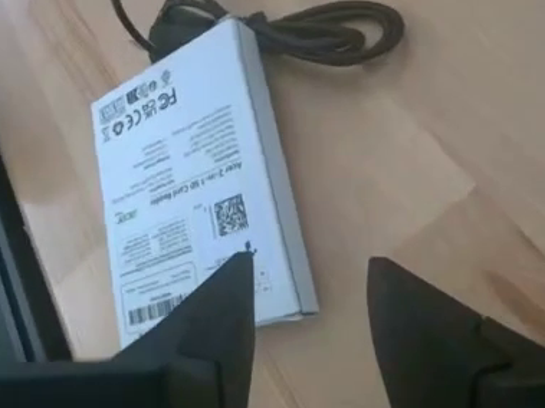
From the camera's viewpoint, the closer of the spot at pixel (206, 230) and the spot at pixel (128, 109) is the spot at pixel (206, 230).
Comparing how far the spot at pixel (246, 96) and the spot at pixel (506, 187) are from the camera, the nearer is the spot at pixel (506, 187).
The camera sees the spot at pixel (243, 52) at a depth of 18.1 cm.
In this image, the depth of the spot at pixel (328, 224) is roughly 17.1 cm.
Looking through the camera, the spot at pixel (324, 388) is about 15.9 cm away.
